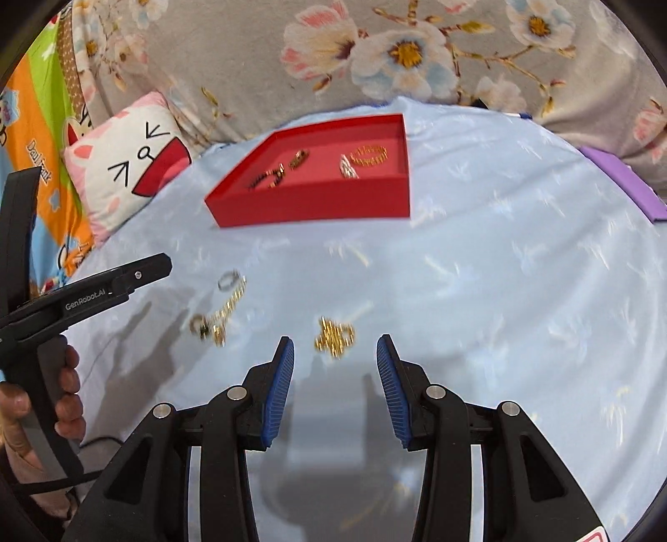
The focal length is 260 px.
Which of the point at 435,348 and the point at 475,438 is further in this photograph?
the point at 435,348

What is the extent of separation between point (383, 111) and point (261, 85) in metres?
0.29

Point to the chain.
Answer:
(221, 317)

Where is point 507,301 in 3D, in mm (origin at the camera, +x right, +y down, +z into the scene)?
(130, 16, 163)

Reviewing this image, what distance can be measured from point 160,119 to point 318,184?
2.032ft

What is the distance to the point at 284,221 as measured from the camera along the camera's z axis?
286 mm

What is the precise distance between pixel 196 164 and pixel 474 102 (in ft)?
2.18

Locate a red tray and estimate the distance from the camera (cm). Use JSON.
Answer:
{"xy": [317, 204], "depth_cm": 25.8}

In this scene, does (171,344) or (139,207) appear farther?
(139,207)

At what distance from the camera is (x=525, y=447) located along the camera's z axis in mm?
49

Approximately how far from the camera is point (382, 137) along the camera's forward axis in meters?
0.40

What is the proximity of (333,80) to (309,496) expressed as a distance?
65.1cm

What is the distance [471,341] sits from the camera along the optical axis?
152 mm

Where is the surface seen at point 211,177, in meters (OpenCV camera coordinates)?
(-0.252, -0.208, 0.453)

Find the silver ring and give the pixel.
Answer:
(229, 280)

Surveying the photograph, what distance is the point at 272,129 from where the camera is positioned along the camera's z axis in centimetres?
57.2

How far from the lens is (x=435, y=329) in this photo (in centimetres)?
16.5

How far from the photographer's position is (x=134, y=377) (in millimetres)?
182

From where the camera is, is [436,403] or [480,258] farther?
[480,258]

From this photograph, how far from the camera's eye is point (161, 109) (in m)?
0.48
